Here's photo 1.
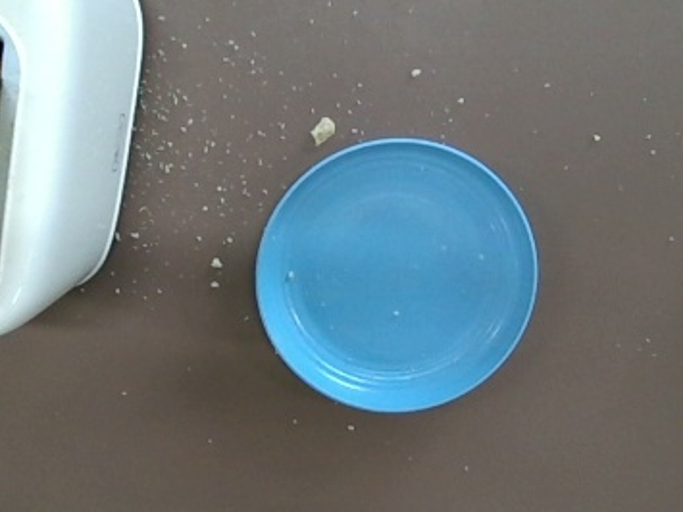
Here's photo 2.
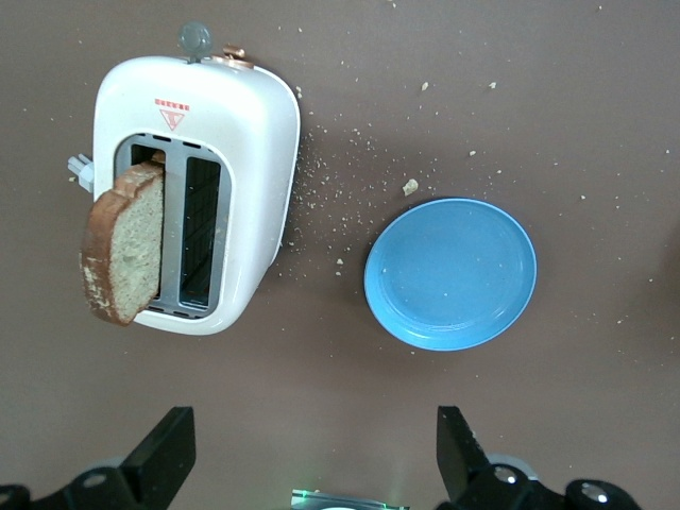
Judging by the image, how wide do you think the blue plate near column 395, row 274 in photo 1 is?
~200 millimeters
